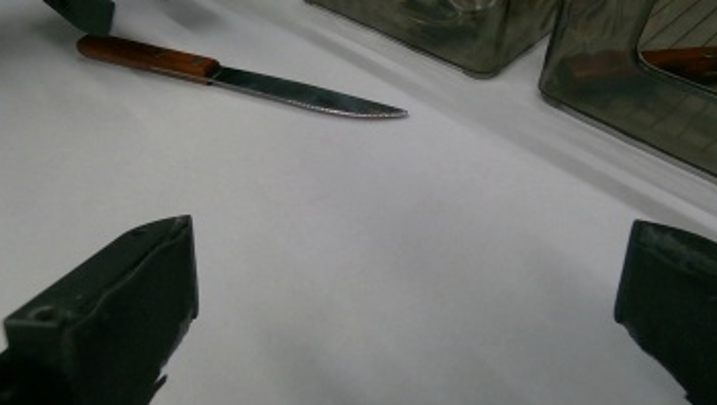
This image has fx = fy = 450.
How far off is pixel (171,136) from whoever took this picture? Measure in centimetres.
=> 21.2 centimeters, roughly.
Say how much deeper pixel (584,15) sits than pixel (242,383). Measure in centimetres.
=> That's about 3.0 centimeters.
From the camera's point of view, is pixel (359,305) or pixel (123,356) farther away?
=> Pixel (359,305), it's more distant.
